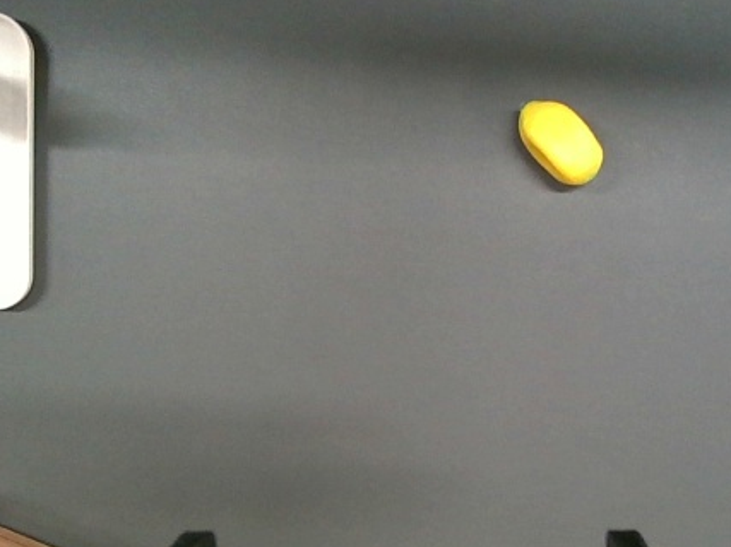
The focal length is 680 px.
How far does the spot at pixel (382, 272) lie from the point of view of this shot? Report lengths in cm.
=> Maybe 58.6 cm.
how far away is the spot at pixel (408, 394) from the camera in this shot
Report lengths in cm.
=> 59.7 cm.
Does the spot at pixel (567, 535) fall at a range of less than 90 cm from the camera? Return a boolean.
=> True
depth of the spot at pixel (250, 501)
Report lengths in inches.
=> That's 24.5 in.
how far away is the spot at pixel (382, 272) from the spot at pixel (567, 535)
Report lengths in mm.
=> 299 mm
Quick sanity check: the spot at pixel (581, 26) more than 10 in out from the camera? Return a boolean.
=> True
